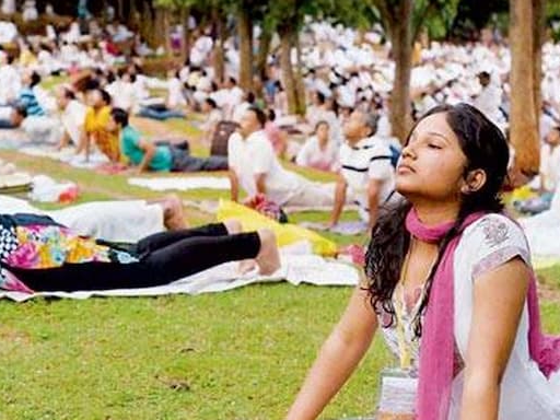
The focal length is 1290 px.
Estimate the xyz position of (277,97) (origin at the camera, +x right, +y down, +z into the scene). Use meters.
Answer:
(-0.06, -2.38, 27.63)

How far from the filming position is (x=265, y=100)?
88.1ft

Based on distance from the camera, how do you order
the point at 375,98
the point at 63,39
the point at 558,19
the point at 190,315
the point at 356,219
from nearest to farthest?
1. the point at 190,315
2. the point at 356,219
3. the point at 375,98
4. the point at 63,39
5. the point at 558,19

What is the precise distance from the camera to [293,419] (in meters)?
3.98

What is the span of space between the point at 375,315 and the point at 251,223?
5047 millimetres

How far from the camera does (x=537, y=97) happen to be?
16880 millimetres

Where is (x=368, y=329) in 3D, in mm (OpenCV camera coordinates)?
(267, 363, 3910)

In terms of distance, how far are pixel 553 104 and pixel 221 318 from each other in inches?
1120

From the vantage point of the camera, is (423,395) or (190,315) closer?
(423,395)

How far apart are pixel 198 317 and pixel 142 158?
8668 millimetres

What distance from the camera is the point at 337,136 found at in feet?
60.8

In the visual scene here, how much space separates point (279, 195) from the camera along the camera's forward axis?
1197 cm

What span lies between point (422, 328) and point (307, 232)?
5.63m

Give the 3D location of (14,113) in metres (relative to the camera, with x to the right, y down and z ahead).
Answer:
(-4.02, -1.47, 19.83)

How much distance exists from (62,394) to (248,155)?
6.53m

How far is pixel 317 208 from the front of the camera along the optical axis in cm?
1238

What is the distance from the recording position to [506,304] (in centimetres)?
346

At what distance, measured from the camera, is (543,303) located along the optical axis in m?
7.87

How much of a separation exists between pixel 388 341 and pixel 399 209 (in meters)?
0.42

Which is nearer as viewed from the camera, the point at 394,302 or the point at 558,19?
the point at 394,302

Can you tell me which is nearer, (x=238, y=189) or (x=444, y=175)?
(x=444, y=175)

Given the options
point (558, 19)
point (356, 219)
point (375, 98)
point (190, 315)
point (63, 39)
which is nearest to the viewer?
point (190, 315)

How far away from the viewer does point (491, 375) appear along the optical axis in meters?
3.44
